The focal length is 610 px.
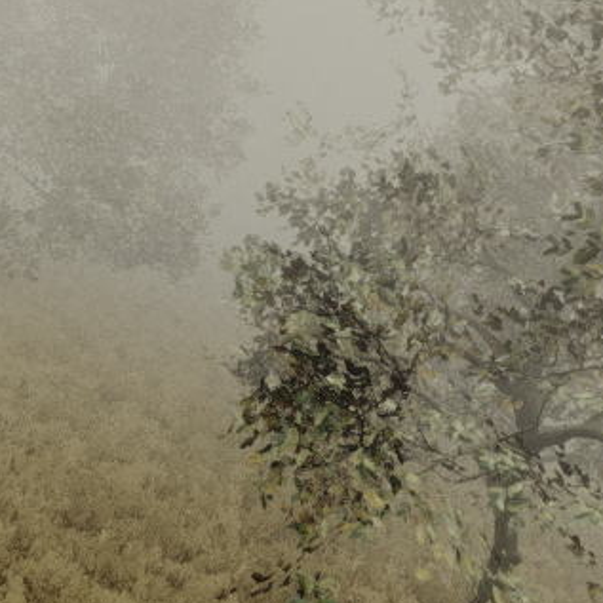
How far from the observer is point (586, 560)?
15.6 metres

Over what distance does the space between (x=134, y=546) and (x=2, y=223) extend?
1435 cm

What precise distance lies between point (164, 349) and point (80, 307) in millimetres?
4370

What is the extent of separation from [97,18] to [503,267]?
67.2ft

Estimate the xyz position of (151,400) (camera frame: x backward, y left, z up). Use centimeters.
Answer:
(-1474, 340, -207)

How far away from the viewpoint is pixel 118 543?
9237 mm

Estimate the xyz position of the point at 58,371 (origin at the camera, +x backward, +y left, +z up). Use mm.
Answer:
(-14844, 5583, -1433)

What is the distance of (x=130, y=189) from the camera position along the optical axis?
22.9 metres

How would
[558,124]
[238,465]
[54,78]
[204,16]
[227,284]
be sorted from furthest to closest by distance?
[227,284]
[54,78]
[204,16]
[238,465]
[558,124]

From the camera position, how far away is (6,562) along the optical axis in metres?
7.69

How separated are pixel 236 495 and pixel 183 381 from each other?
6.86m

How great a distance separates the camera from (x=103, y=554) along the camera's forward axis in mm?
8173

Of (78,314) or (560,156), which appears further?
(78,314)

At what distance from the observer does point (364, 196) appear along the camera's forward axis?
12.5 metres

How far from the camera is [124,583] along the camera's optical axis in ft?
27.3

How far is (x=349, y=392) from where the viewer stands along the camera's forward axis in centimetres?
628

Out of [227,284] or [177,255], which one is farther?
[227,284]

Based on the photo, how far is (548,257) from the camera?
11.1 m

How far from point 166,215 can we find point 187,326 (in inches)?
193

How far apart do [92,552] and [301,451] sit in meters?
3.52

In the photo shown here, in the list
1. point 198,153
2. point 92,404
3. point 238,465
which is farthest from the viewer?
point 198,153

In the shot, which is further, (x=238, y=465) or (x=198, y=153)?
(x=198, y=153)

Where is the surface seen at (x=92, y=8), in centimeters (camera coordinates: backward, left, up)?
(-2194, 802, 1128)
